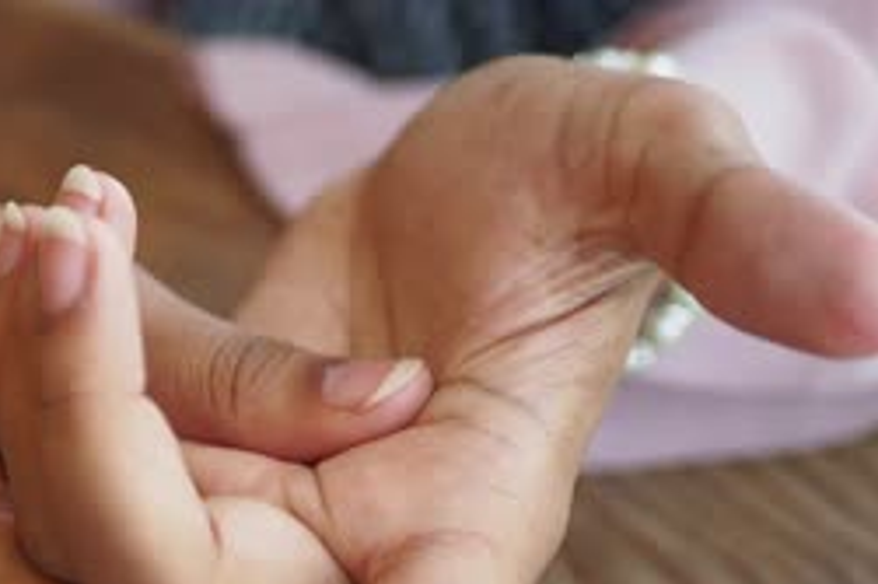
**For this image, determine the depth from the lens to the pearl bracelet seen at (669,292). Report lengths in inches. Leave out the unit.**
19.1

